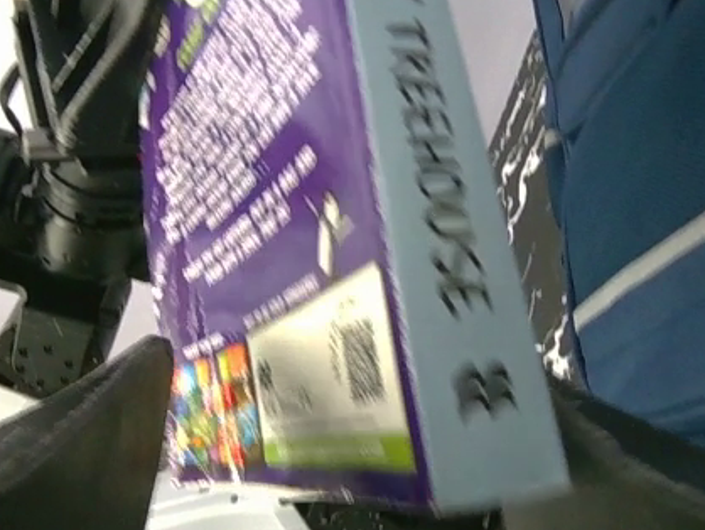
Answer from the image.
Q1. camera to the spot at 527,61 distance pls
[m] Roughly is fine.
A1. ~0.60 meters.

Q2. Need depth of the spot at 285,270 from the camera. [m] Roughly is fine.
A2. ~0.13 meters.

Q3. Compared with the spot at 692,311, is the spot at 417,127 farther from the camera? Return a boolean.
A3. False

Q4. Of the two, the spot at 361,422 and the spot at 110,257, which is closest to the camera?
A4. The spot at 361,422.

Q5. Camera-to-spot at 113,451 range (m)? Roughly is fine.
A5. ~0.11 meters.

